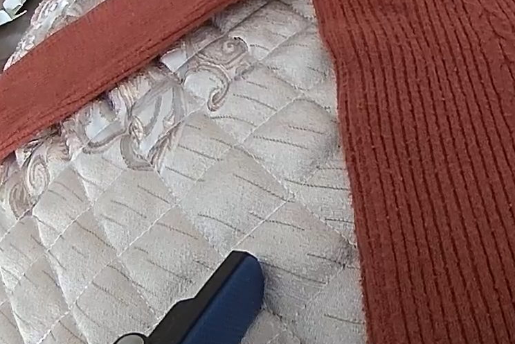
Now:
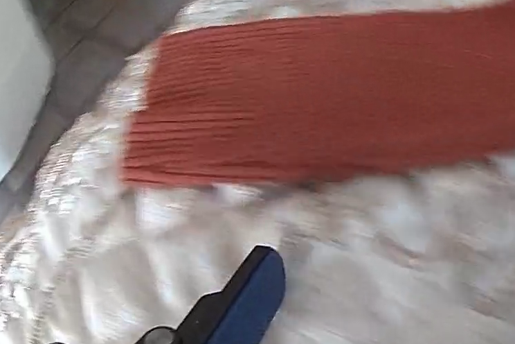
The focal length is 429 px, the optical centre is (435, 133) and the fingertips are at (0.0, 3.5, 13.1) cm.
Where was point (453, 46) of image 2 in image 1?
[138, 2]
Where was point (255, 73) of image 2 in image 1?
[25, 80]
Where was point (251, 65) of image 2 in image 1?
[26, 79]
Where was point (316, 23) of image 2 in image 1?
[61, 35]
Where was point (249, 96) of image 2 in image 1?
[21, 95]
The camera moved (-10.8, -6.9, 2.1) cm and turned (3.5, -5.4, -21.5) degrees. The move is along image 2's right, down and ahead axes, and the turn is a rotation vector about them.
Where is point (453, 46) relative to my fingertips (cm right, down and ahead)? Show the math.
In image 1: (138, 2)
Lens distortion: too large to triangulate
Depth by eye ≈ 16.9 cm
Right of the camera = (x - centre x) × depth / focal length = (453 - 435) × 16.9 / 429 = 0.7 cm
Down from the camera = (y - centre y) × depth / focal length = (46 - 133) × 16.9 / 429 = -3.4 cm
Offset = (right, down, depth) - fingertips = (0.7, -3.4, 16.9) - (0.0, 3.5, 13.1) = (0.7, -6.9, 3.8) cm
Between the fingers? no
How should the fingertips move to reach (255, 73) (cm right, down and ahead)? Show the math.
In image 1: (25, 80)
Lens distortion: too large to triangulate
Depth by eye ≈ 14.3 cm
Right of the camera ≈ -6.5 cm
Down from the camera ≈ -2.1 cm
Offset = (right, down, depth) - fingertips = (-6.5, -2.1, 14.3) - (0.0, 3.5, 13.1) = (-6.5, -5.6, 1.2) cm
Between the fingers? no
